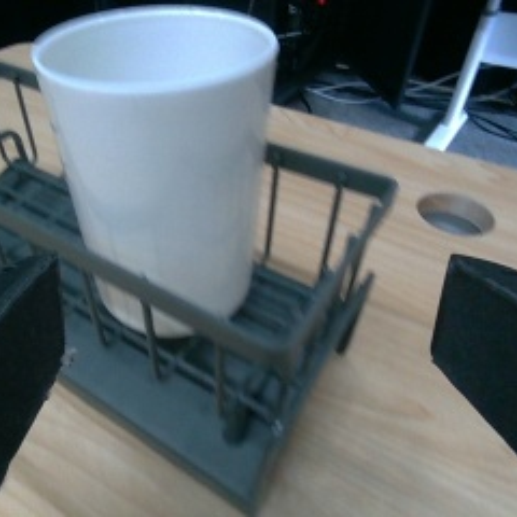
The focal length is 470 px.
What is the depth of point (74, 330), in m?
0.23
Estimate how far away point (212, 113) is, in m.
0.12
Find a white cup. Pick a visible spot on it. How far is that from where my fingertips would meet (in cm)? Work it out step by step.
Where the fingertips would meet: at (238, 285), depth ≈ 11.2 cm
White cup: at (188, 50), depth ≈ 17.1 cm
Ahead = object depth - fingertip depth = 17.1 - 11.2 = 5.9 cm
Right of the fingertips ≈ -1.4 cm
Down from the fingertips ≈ -8.3 cm
Straight-line distance = sqrt(ahead^2 + right^2 + down^2) = sqrt(5.9^2 + (-1.4)^2 + (-8.3)^2) = 10.3 cm
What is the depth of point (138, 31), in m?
0.17
